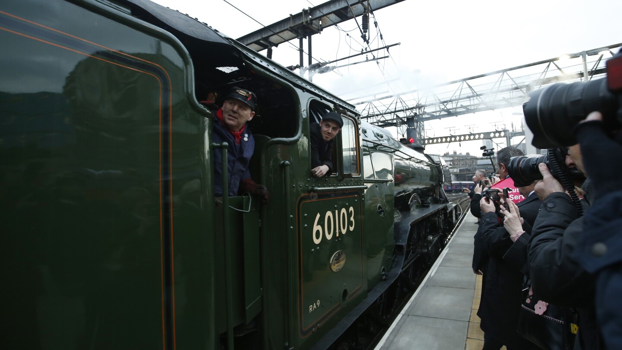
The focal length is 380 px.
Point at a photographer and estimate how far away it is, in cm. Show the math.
Pixel: (560, 252)
Edges: (543, 163), (576, 348)
Span in the image = √((576 - 543)² + (348 - 163)²) = 188 px
Real span ≈ 78.8 cm
Distance = focal length × real span / span in the image = 380 × 78.8 / 188 = 159.3 cm
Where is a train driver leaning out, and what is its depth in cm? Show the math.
Pixel: (237, 144)
Edges: (234, 87), (237, 193)
Span in the image = √((237 - 234)² + (193 - 87)²) = 106 px
Real span ≈ 70.6 cm
Distance = focal length × real span / span in the image = 380 × 70.6 / 106 = 253.1 cm
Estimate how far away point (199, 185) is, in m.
2.030
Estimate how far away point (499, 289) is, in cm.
299.3
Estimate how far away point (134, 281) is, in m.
1.759
